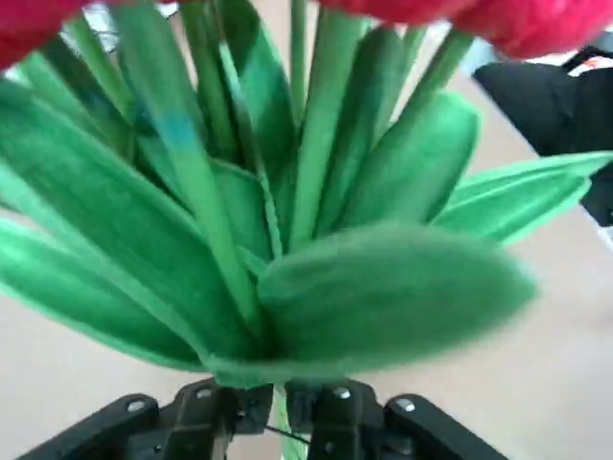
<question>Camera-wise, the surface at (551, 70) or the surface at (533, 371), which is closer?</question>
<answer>surface at (533, 371)</answer>
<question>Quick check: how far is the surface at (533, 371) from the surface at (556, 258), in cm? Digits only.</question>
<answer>24.5</answer>
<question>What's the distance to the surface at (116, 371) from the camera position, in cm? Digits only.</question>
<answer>51.6</answer>
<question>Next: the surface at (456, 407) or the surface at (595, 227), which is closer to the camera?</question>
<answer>surface at (456, 407)</answer>
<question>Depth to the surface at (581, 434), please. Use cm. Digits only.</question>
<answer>72.5</answer>
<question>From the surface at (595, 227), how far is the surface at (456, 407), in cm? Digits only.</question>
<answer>54.1</answer>
